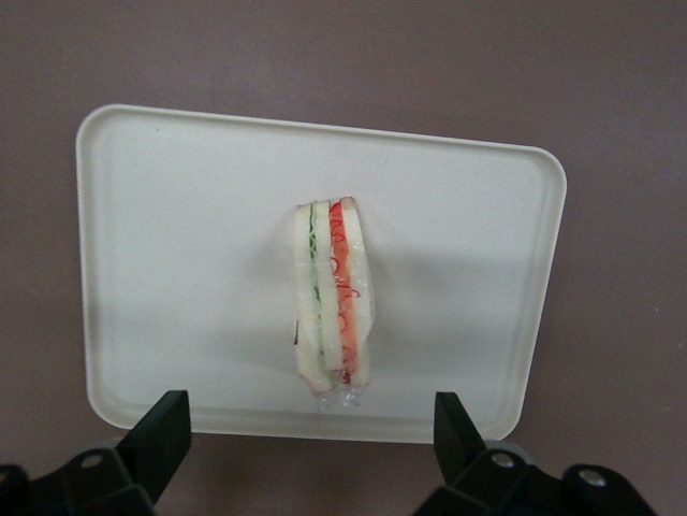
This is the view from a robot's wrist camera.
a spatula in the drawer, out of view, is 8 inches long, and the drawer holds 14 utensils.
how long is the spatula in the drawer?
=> 8 inches
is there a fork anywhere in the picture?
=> no, there isn't
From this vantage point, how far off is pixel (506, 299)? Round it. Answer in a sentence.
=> I'd say 14 inches.
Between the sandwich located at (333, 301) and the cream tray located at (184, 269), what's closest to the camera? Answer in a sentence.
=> It's the sandwich.
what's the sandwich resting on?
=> it's resting on a white tray.
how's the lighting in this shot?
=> it's fairly dim, with soft shadows.
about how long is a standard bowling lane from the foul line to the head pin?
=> it's about 60 feet, or roughly 18 meters.
